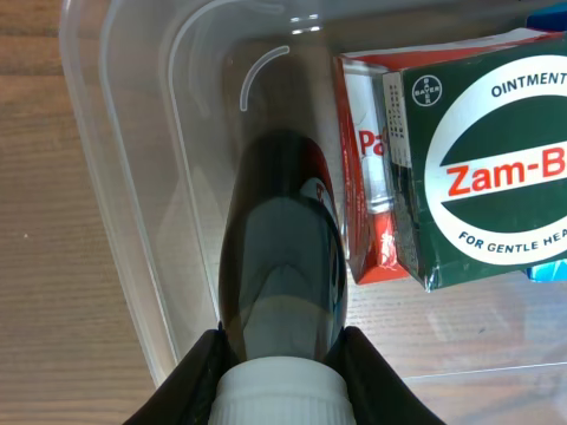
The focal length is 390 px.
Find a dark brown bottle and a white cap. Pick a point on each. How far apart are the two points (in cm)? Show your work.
Dark brown bottle: at (284, 296), depth ~ 8.5 cm
White cap: at (278, 390), depth ~ 7.0 cm
Difference across the image ~ 1.4 cm
Depth difference = 8.5 - 7.0 = 1.5 cm
Straight-line distance = sqrt(difference across the image**2 + depth difference**2) = sqrt(1.4**2 + 1.5**2) = 2.1 cm
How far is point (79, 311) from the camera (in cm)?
20.2
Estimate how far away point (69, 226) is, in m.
0.18
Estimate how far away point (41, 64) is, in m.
0.16
